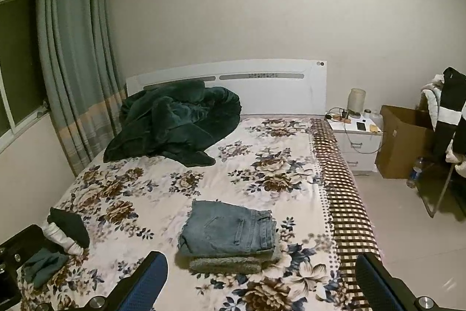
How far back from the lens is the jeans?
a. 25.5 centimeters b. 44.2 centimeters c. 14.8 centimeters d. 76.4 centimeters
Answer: d.
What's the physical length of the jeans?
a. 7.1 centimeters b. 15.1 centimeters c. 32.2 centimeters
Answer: c.
